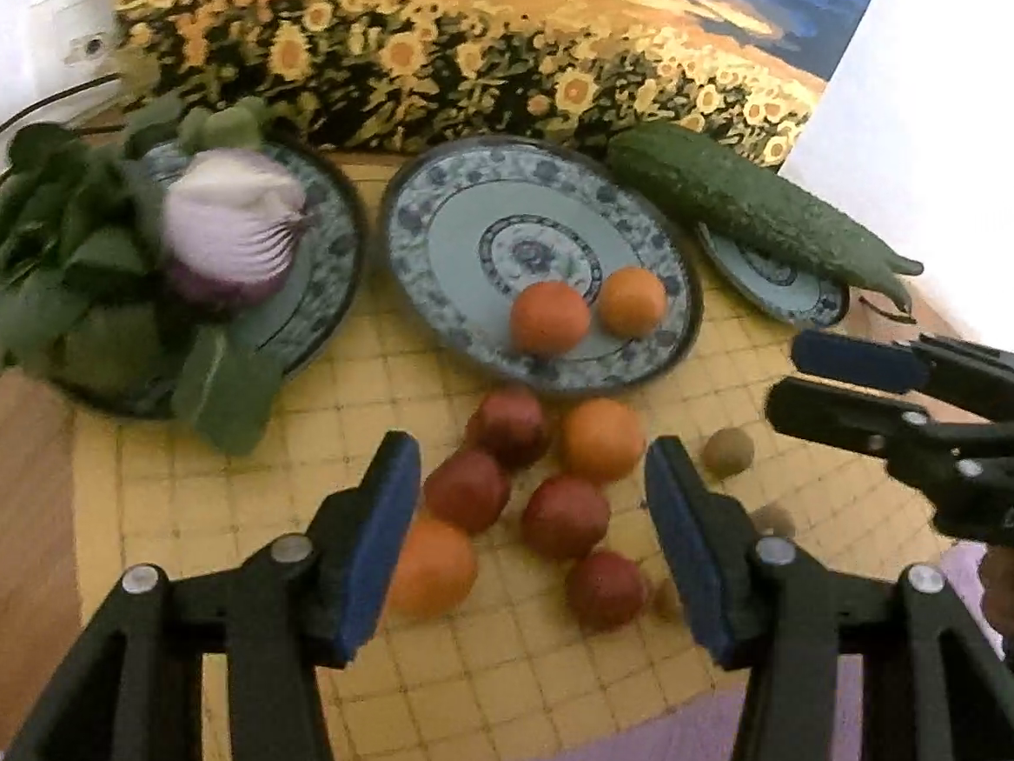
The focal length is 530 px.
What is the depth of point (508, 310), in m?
0.25
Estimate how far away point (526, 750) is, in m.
0.14
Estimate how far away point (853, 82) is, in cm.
36.6
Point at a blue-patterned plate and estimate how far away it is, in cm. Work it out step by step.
Location: (490, 216)
Endpoints: (395, 177), (684, 353)
Size in the image = √((684 − 395)² + (353 − 177)²) = 338 px
Physical size ≈ 17.3 cm
Depth = focal length × physical size ÷ size in the image = 530 × 17.3 ÷ 338 = 27.1 cm
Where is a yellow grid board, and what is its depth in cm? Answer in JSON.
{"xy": [471, 690], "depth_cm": 15.2}
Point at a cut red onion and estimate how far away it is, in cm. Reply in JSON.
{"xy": [235, 212], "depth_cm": 17.9}
